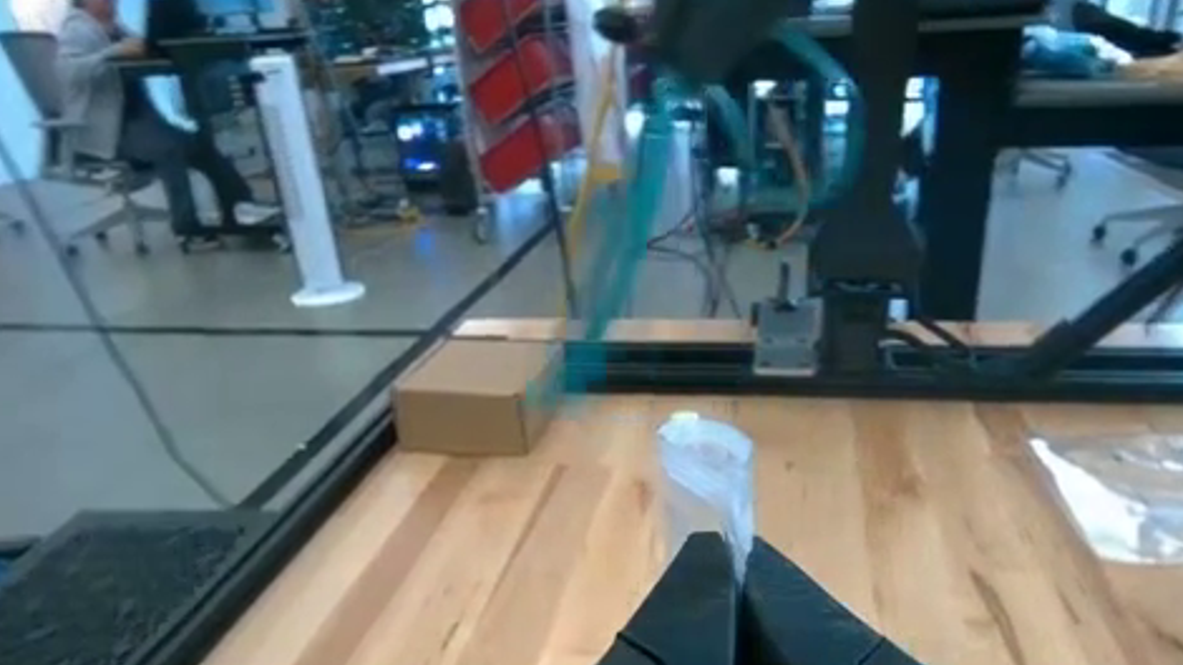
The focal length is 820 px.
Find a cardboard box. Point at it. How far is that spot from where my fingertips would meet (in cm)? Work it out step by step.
Where the fingertips would meet: pixel (728, 580), depth ≈ 11.0 cm
Cardboard box: pixel (476, 404), depth ≈ 60.9 cm
Forward = object depth - fingertip depth = 60.9 - 11.0 = 49.9 cm
Right of the fingertips ≈ -14.2 cm
Down from the fingertips ≈ -4.4 cm
Total distance = √(forward² + right² + down²) = √(49.9² + (-14.2)² + (-4.4)²) = 52.1 cm
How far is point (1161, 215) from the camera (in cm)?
344.4
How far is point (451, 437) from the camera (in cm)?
62.2
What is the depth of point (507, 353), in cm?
67.6
